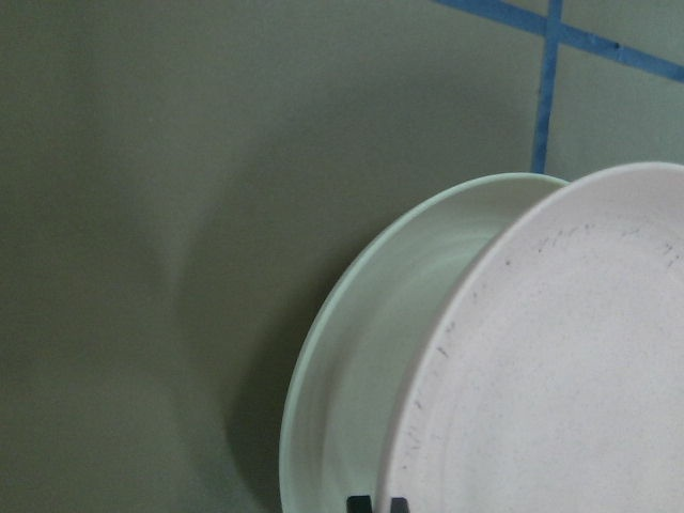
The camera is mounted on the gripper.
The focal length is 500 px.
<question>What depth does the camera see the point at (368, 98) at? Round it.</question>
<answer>21 cm</answer>
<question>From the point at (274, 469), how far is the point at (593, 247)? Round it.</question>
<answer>16 cm</answer>
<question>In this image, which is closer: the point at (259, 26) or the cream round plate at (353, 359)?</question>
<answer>The point at (259, 26)</answer>
